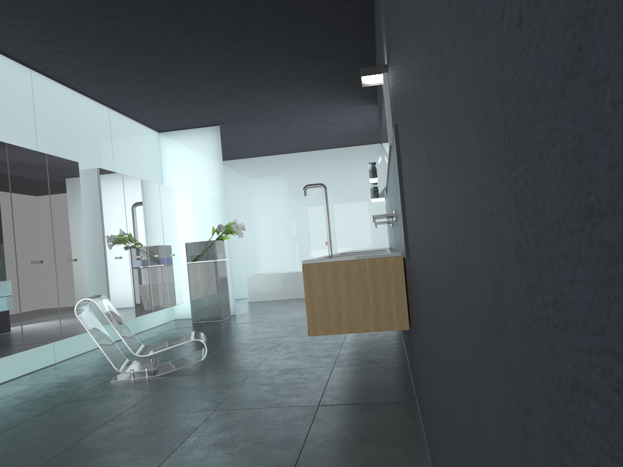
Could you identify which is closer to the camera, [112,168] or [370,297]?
[370,297]

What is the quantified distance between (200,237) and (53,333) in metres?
4.73

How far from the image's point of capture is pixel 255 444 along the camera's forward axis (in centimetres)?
330

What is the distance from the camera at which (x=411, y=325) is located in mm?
3711

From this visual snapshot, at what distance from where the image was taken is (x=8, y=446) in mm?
3699

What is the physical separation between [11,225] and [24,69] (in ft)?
7.56

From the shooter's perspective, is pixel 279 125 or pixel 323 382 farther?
pixel 279 125

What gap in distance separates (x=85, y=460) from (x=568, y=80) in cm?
359

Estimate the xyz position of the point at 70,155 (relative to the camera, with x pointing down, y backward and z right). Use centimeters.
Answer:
(-127, -761, -340)

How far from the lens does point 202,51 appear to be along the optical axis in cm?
683

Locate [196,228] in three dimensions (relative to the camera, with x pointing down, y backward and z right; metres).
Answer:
(-0.32, -10.73, -2.28)

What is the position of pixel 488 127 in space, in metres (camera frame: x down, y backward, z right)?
(-0.16, -0.72, 0.24)

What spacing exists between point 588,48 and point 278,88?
8.65 meters

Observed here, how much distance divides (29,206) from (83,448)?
11.3 feet

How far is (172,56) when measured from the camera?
691 cm

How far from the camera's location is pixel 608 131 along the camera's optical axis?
355mm

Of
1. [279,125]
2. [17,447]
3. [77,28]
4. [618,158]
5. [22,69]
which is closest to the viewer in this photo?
[618,158]

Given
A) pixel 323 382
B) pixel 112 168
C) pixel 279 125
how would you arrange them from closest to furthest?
pixel 323 382 < pixel 112 168 < pixel 279 125

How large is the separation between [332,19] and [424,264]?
496 centimetres

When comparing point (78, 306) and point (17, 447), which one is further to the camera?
point (78, 306)

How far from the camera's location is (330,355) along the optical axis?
585cm

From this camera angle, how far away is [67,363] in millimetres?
6818

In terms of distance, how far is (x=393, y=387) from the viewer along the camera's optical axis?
4323 mm
